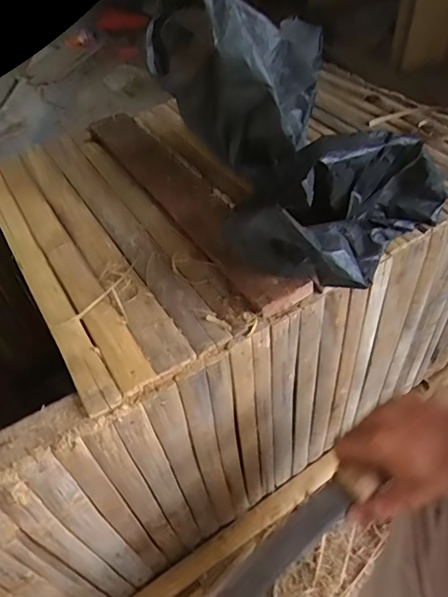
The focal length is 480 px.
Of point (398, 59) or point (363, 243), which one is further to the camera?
point (398, 59)

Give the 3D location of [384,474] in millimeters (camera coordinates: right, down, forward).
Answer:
(142, 155, 424)

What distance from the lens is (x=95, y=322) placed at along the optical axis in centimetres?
46.9

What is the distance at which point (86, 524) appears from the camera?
492 mm

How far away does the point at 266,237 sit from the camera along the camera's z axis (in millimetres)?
402

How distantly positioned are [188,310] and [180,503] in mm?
271

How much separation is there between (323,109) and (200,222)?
0.299m

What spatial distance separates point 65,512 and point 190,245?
0.288m

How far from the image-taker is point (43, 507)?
0.429 m

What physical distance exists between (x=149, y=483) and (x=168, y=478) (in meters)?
0.027

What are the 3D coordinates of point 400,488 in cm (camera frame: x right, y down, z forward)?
(15.4, 16.6, 42.0)

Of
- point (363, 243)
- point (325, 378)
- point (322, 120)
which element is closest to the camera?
point (363, 243)

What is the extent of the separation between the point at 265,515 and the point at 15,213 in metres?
0.548

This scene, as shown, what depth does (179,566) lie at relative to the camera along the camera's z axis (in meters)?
0.692

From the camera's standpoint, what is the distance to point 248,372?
489 millimetres

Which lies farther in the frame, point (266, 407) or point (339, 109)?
point (339, 109)

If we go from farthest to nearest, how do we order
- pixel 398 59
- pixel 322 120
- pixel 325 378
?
pixel 398 59
pixel 322 120
pixel 325 378

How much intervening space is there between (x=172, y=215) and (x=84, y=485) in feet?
0.997

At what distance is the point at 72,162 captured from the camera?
67.1 cm

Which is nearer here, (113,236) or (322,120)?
(113,236)

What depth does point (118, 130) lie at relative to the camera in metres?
0.700

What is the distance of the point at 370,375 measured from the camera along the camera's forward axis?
683 millimetres

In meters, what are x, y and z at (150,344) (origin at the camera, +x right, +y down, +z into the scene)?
(-0.068, 0.043, 0.449)
